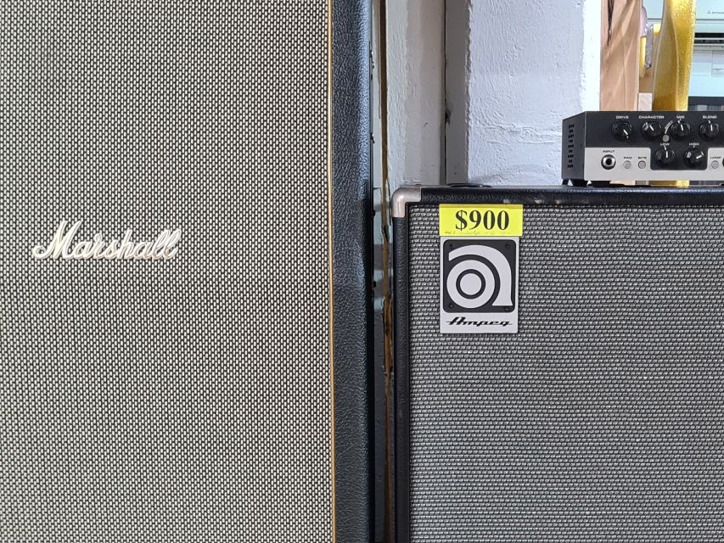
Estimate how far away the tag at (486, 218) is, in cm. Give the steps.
Edges: (438, 220), (522, 221)
Physical span ≈ 8.5 cm
Apparent span = √((522 − 438)² + (221 − 220)²) = 84 px
Focal length ≈ 1280 px
Depth = focal length × physical span / apparent span = 1280 × 8.5 / 84 = 129.5 cm
